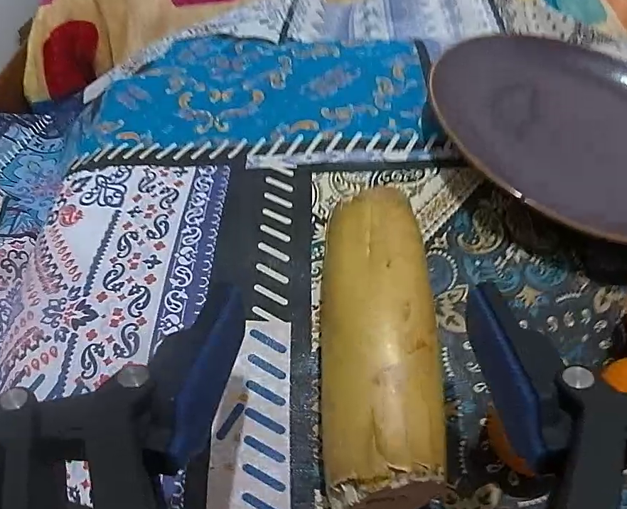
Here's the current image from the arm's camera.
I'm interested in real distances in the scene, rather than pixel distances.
the spot at pixel [17, 22] to the spot at pixel [143, 484] dist: 177.5cm
distance from the spot at pixel [566, 139] to the spot at pixel [443, 143]: 7.5cm
closer one (the spot at pixel [112, 359], the spot at pixel [17, 22]): The spot at pixel [112, 359]
the spot at pixel [191, 499] camera range: 12.1cm
the spot at pixel [143, 484] depth estimate: 5.6cm
